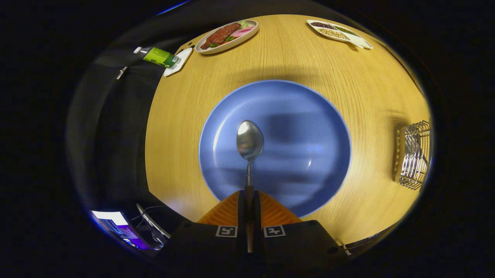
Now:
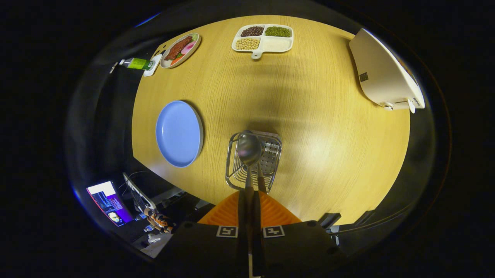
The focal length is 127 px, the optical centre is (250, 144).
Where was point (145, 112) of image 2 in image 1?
[169, 120]
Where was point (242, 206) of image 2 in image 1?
on the gripper
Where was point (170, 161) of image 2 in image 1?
hidden
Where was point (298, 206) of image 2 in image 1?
out of view
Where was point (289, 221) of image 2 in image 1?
on the gripper
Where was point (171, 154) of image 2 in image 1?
hidden
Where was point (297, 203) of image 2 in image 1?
out of view
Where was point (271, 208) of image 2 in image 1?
on the gripper
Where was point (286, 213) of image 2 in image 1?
on the gripper
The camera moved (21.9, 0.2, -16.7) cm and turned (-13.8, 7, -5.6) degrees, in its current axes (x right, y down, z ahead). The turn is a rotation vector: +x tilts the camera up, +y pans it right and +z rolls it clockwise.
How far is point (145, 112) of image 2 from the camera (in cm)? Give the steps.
In image 1: (169, 120)
Lens distortion: too large to triangulate
Depth ≈ 40.0 cm
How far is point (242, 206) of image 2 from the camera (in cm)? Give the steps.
In image 1: it moves with the camera, so can't triangulate
Depth ≈ 10.0 cm
